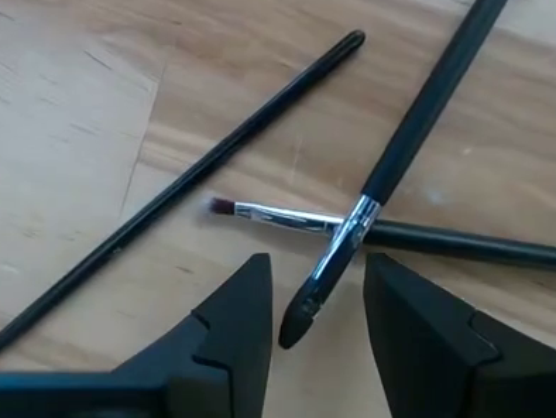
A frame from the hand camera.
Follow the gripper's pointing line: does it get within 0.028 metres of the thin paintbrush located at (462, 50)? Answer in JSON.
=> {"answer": false}
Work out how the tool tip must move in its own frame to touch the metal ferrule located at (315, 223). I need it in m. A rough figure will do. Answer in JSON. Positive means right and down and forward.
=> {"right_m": 0.00, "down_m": -0.01, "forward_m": 0.01}
